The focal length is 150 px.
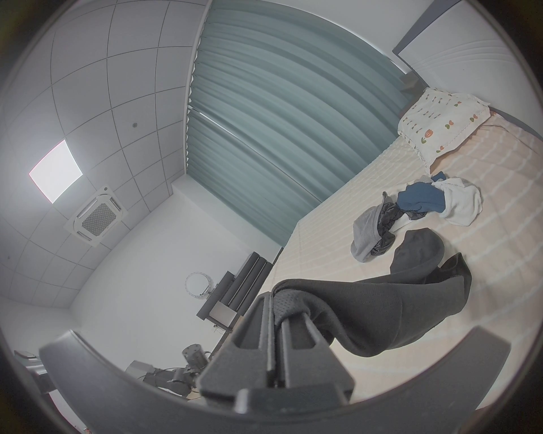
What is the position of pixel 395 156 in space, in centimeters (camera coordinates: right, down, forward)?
(82.0, -39.6, 73.3)

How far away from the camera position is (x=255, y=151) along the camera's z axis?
75.06 inches

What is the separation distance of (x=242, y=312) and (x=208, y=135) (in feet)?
10.197

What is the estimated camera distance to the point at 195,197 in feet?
9.817

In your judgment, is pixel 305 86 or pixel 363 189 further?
pixel 305 86

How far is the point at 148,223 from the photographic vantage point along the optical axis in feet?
8.692

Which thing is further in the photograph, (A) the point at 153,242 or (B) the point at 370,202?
(A) the point at 153,242

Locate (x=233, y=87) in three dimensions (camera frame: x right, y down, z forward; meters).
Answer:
(-0.453, -1.582, 1.380)

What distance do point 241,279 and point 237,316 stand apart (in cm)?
73.4

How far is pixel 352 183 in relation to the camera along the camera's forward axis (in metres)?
1.159

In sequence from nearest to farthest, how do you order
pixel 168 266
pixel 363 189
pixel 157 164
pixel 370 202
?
pixel 370 202
pixel 363 189
pixel 157 164
pixel 168 266

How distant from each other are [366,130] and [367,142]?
11.8cm

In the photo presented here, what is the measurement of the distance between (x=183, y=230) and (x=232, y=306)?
1.888 metres

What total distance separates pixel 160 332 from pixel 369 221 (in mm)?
3569

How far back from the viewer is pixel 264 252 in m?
3.113

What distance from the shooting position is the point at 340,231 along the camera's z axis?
2.825 ft

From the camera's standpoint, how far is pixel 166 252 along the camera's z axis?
2.598m

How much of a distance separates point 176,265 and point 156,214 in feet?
4.129

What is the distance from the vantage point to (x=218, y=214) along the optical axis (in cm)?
304.1

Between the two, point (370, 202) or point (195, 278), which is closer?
point (370, 202)

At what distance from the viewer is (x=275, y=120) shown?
1.496 meters

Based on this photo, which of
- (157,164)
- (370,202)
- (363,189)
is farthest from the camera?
(157,164)

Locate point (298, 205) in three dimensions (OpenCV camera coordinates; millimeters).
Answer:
(425, -181, 2212)
